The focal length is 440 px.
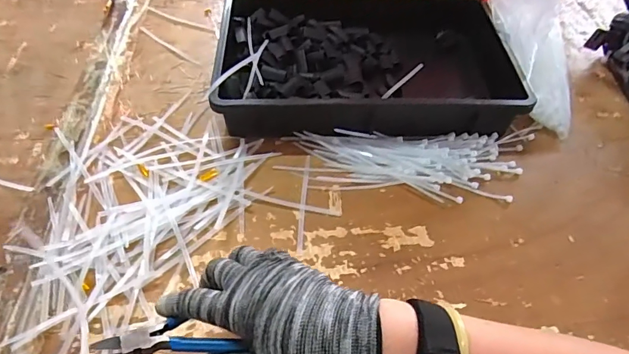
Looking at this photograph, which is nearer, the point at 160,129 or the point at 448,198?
the point at 448,198

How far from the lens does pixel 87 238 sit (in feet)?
1.410

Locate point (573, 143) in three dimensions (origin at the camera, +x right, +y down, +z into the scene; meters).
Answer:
(0.321, -0.039, 0.554)

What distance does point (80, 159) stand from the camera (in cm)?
50.0

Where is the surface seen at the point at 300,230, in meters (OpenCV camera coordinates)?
(-0.014, 0.057, 0.455)

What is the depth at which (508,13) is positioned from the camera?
60.0cm

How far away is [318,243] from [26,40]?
0.543 meters

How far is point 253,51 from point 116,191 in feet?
0.816

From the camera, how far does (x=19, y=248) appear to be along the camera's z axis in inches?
16.44

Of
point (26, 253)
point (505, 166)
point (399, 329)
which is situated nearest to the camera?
point (399, 329)

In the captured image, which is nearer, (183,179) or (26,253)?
(26,253)

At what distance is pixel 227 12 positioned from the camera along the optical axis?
0.613 m

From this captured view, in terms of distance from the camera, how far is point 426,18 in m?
0.684

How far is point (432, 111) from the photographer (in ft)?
1.715

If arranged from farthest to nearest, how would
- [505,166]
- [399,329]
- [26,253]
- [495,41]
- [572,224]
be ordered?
[495,41]
[505,166]
[572,224]
[26,253]
[399,329]

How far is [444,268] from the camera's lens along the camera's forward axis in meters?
0.433

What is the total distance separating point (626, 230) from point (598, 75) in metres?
0.280

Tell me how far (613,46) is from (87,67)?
0.738 m

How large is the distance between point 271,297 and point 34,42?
1.944ft

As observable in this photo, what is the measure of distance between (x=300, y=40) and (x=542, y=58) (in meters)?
0.307

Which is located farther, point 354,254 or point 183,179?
point 183,179

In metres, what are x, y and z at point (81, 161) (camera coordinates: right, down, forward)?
(-0.265, -0.016, 0.497)

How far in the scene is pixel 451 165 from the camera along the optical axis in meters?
0.508
